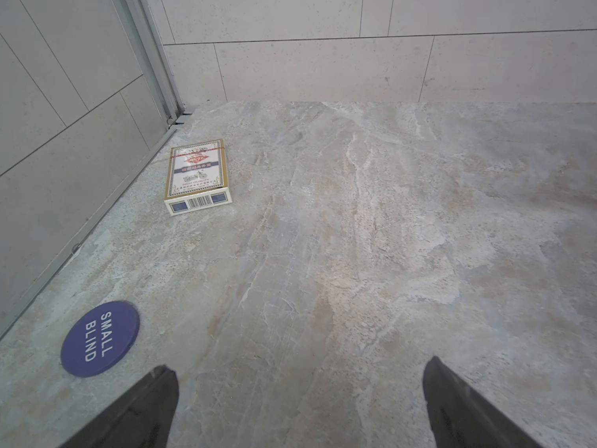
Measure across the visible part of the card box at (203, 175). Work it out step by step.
Physical size ≈ 5.6 cm
Edges: (167, 182), (225, 171)
Size in pixels = √((225 - 167)² + (182 - 171)²) = 59 px
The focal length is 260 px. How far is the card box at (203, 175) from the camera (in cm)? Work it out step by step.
Depth = focal length · physical size / size in pixels = 260 · 5.6 / 59 = 24.7 cm
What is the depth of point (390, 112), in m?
0.352
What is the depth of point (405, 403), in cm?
14.2
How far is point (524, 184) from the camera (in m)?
0.246
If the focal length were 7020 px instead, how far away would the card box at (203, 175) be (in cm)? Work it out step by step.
Depth = focal length · physical size / size in pixels = 7020 · 5.6 / 59 = 666.3 cm
